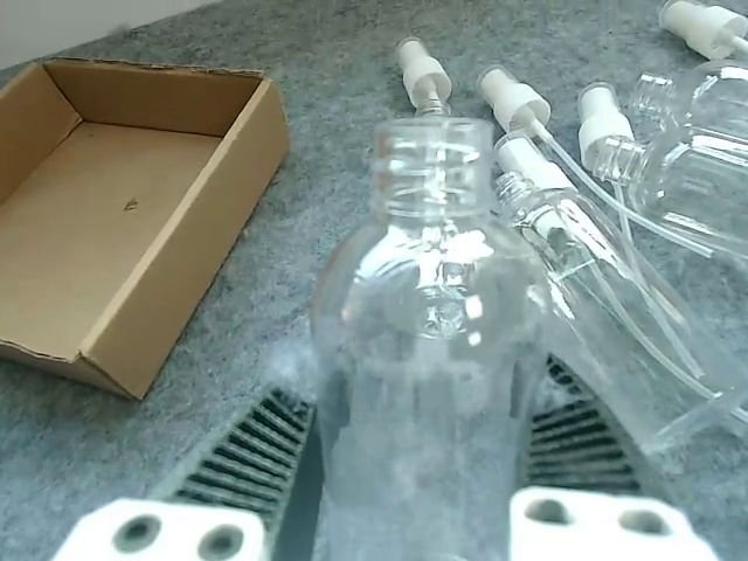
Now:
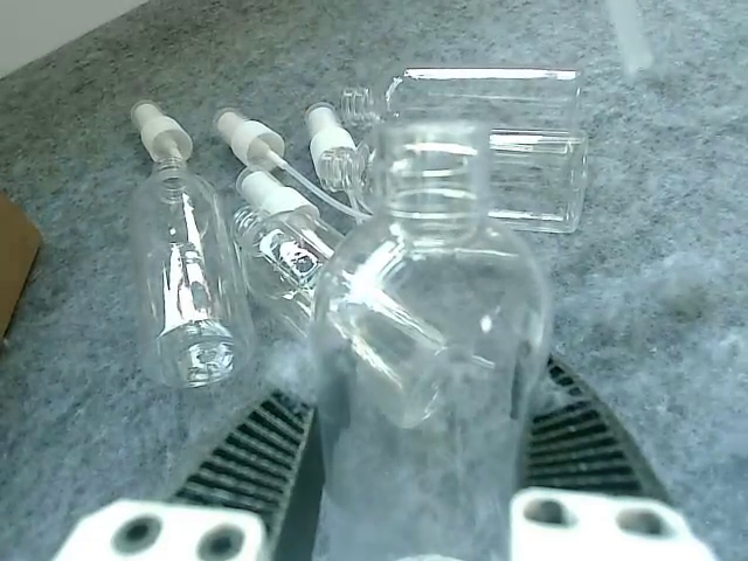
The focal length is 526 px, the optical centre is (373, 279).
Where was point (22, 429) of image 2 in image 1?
[247, 317]
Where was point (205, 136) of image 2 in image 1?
[461, 87]
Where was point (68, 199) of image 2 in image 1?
[318, 115]
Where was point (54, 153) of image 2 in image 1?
[311, 68]
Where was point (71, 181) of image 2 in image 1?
[324, 99]
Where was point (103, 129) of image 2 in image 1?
[361, 56]
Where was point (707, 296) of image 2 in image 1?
out of view
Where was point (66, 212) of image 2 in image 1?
[314, 127]
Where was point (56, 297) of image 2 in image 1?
[294, 205]
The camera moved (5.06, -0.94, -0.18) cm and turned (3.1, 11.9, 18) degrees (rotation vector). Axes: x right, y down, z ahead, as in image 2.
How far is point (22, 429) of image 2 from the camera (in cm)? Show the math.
In image 1: (247, 317)
Lens distortion: small
Without the rotation = (247, 317) rotated by (-3.1, -11.9, -18) degrees = (149, 407)
Disparity in x = 149 - 22 = 127 px
Pixels from centre = 149 - 373 = -224 px
Depth = (focal length * move right - pixels from centre * move ahead) / disparity = (526 * 5.06 - (-224) * (-0.18)) / 127 = (2661.56 - 40.32) / 127 = 2621.24 / 127 = 20.6 cm
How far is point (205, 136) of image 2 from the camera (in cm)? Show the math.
In image 1: (461, 87)
Lens distortion: small
Without the rotation = (461, 87) rotated by (-3.1, -11.9, -18) degrees = (294, 118)
Disparity in x = 294 - 205 = 89 px
Pixels from centre = 294 - 373 = -79 px
Depth = (focal length * move right - pixels from centre * move ahead) / disparity = (526 * 5.06 - (-79) * (-0.18)) / 89 = (2661.56 - 14.22) / 89 = 2647.34 / 89 = 29.7 cm
